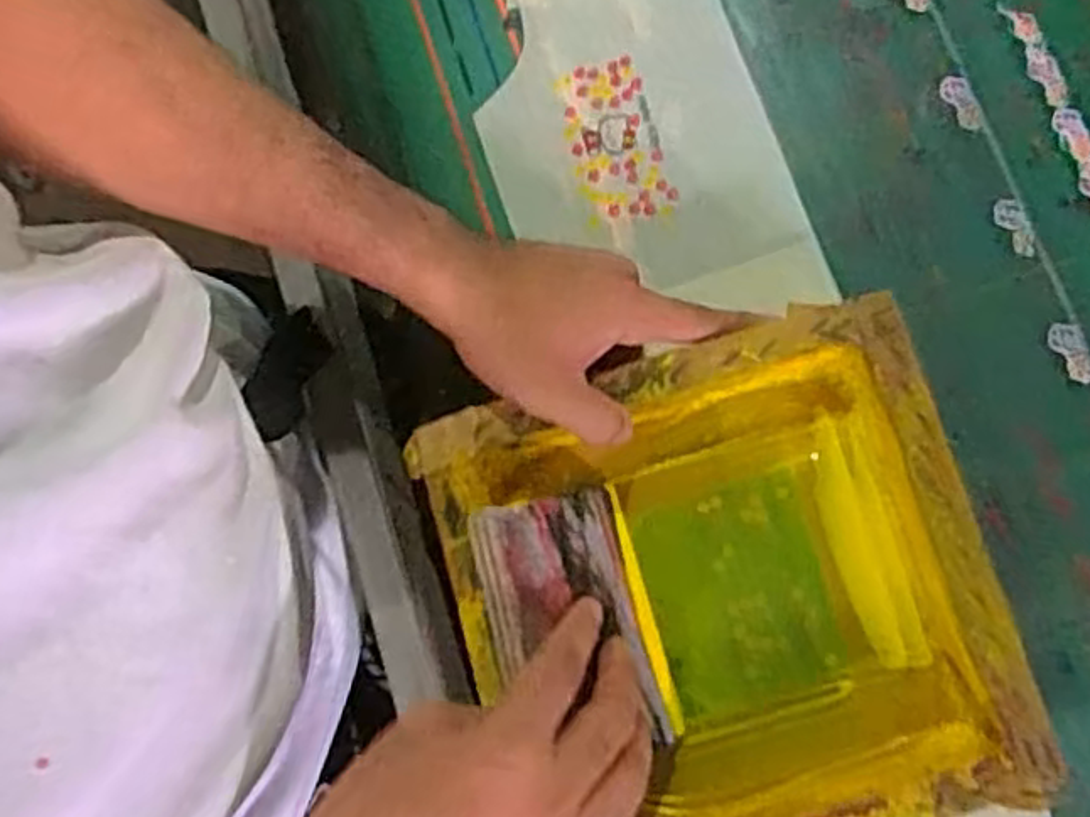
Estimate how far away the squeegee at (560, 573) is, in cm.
45.6
